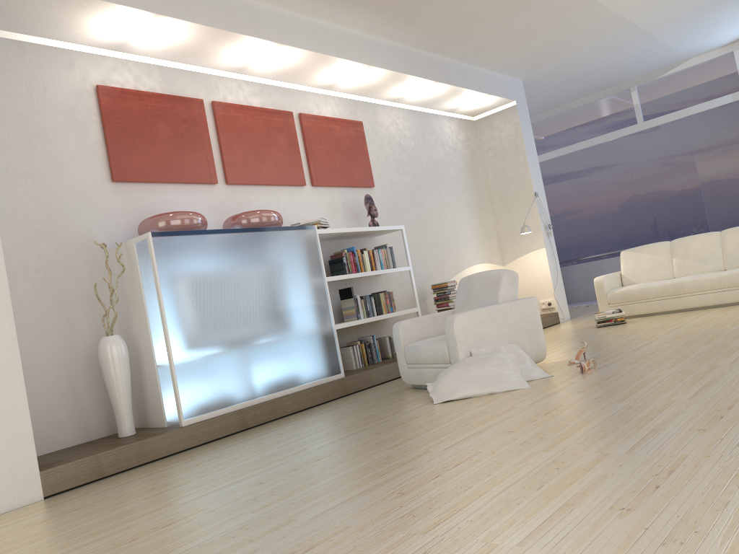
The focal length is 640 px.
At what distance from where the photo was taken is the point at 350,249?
6.58 meters

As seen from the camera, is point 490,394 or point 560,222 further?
point 560,222

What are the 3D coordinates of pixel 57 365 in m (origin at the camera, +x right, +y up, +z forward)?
(-2.23, -0.63, 4.58)

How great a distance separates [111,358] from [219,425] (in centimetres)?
89

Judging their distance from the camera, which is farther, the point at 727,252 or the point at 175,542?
the point at 727,252

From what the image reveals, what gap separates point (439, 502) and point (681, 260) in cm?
670

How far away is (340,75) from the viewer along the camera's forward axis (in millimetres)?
6875

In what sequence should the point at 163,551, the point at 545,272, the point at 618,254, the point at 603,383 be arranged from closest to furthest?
the point at 163,551, the point at 603,383, the point at 545,272, the point at 618,254

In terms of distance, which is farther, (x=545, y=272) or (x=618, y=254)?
(x=618, y=254)

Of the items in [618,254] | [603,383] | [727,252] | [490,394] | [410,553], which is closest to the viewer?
[410,553]

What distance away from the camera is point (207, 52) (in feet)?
18.7

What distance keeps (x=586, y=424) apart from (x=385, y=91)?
18.1 feet

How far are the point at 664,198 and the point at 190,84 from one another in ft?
42.3

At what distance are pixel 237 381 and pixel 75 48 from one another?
2.94 metres

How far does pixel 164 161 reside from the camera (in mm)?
5479

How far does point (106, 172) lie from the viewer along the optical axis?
5.11m

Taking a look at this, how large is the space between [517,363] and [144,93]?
3786 millimetres

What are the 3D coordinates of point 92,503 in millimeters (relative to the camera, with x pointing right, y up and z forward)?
(-1476, -1203, 3404)

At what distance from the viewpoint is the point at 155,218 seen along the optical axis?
4.84 m

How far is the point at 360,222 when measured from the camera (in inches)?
287

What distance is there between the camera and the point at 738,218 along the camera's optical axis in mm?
9749

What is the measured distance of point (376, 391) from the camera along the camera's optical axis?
5.64 metres

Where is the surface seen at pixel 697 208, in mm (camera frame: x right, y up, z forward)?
(7867, 1653, 15350)
